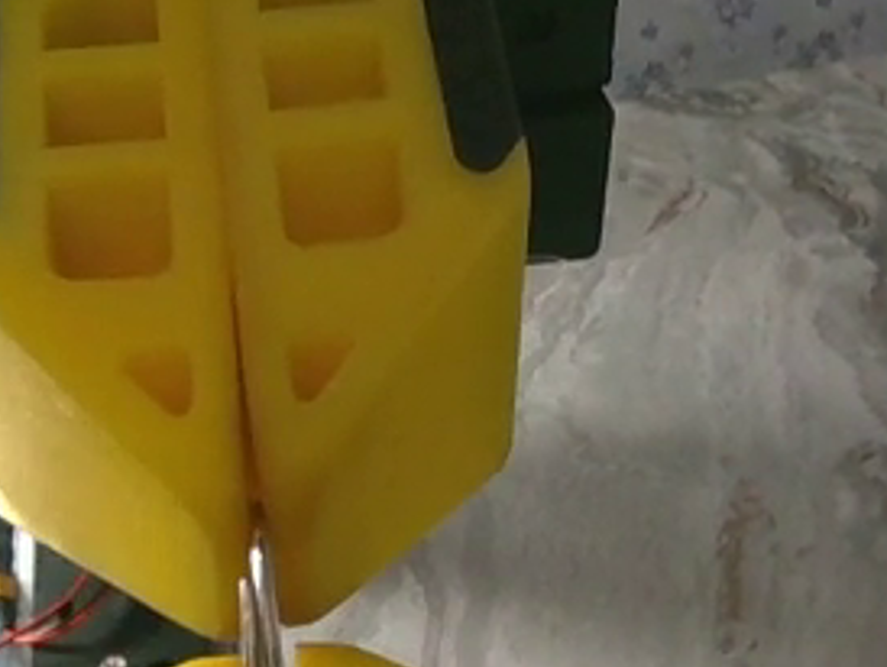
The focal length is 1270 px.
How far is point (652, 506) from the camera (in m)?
0.52
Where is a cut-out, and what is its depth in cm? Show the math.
Position in the image: (108, 221)
Edges: (46, 226), (169, 226)
Span in pixels = 169 − 46 = 123 px
Real span ≈ 1.0 cm
Depth = focal length × real span ÷ span in pixels = 1270 × 1.0 ÷ 123 = 10.3 cm
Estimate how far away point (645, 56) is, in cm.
81.9
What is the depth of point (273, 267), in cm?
9.9
